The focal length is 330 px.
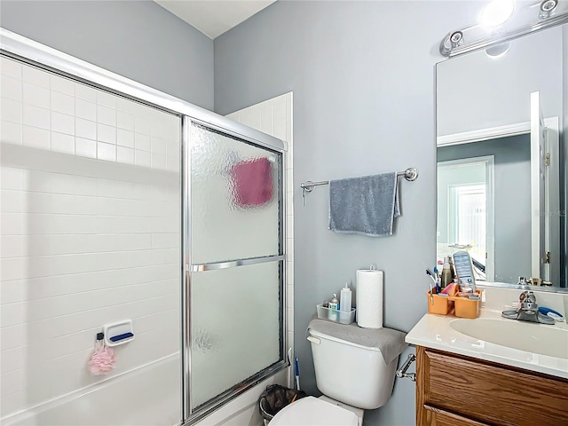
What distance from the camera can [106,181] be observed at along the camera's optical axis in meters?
1.86

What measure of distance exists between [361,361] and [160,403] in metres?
1.21

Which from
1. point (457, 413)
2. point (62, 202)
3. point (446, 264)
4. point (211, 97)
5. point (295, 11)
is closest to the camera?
point (457, 413)

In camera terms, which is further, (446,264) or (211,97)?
(211,97)

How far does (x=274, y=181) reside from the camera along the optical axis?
195 centimetres

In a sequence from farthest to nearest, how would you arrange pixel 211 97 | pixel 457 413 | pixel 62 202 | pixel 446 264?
pixel 211 97
pixel 62 202
pixel 446 264
pixel 457 413

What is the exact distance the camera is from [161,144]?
7.06 ft

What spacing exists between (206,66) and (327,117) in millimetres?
1174

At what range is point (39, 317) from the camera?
156 cm

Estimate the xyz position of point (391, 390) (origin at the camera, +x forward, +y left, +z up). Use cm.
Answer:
(153, -50, -82)

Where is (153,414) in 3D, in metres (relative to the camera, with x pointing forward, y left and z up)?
(1.84, 0.73, -1.13)

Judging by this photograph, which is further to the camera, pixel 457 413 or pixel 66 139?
pixel 66 139

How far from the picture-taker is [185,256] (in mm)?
1398

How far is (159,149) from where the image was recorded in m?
2.13

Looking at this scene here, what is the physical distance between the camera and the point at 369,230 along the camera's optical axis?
1601 millimetres

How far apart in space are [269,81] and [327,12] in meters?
0.52

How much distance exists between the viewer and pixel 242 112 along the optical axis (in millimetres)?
2277

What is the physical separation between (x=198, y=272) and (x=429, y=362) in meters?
0.96

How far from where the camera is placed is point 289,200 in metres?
1.98

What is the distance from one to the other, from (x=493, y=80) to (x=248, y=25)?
162 centimetres

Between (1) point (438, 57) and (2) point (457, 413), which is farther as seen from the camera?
(1) point (438, 57)

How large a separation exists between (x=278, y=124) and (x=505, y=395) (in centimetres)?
169

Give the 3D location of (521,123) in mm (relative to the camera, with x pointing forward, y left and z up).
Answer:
(1294, -935, 351)
